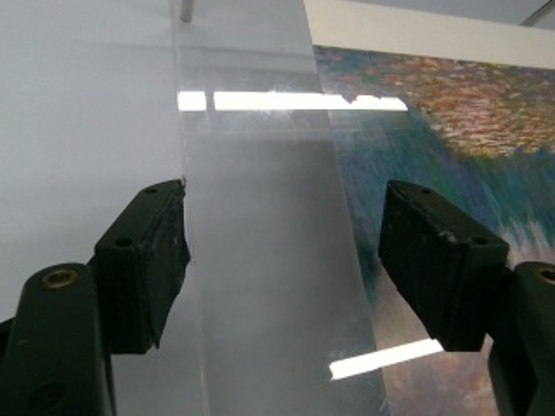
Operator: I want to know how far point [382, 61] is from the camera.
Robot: Around 14 cm.
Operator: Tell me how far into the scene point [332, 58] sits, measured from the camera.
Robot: Around 13 cm.
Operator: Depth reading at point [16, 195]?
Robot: Around 13 cm.
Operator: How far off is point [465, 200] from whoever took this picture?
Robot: Around 13 cm.
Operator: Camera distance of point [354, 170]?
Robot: Around 12 cm.
